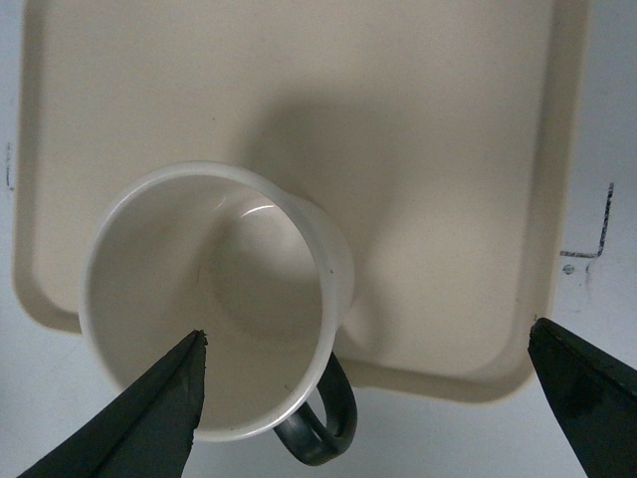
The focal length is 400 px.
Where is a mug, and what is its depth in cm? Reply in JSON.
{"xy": [204, 248], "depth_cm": 21.3}
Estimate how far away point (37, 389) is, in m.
0.260
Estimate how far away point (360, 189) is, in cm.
20.7
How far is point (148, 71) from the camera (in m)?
0.233
